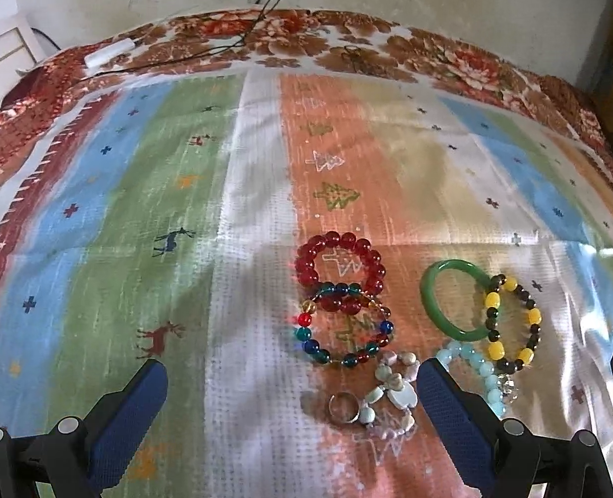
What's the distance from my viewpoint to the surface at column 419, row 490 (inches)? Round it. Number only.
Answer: 5
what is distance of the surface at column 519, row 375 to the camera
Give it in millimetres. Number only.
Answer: 184
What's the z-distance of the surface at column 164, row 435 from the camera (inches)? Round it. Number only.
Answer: 5
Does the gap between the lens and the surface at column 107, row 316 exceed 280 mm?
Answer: No
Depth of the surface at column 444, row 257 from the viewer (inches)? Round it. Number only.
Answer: 10
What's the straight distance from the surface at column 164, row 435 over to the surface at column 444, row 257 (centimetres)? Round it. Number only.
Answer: 25
